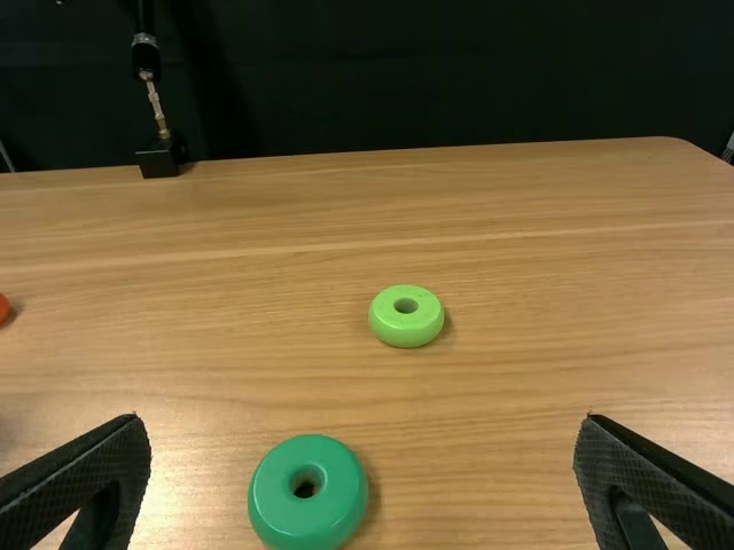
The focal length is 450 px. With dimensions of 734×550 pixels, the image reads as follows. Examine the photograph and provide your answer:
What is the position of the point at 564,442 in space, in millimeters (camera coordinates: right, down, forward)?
(114, 93, 246)

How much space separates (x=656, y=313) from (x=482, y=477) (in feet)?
0.654

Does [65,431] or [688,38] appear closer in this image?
[65,431]

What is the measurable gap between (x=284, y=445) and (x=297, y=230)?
254 millimetres

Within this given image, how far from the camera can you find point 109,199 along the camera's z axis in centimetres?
51.7

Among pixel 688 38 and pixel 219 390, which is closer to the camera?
pixel 219 390

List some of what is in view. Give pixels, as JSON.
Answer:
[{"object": "dark green ring", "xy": [307, 494]}]

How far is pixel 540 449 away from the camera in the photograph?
9.60 inches

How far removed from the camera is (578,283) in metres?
0.361

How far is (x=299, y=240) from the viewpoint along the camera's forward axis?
43.0 centimetres

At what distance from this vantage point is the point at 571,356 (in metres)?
0.298

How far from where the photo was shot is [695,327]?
31.6 centimetres

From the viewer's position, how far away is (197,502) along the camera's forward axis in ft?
0.747

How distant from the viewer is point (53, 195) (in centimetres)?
53.5

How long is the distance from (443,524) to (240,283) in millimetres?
245

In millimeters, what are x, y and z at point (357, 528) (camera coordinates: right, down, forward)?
(-1, 122, 214)

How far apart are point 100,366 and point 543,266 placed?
1.156 feet
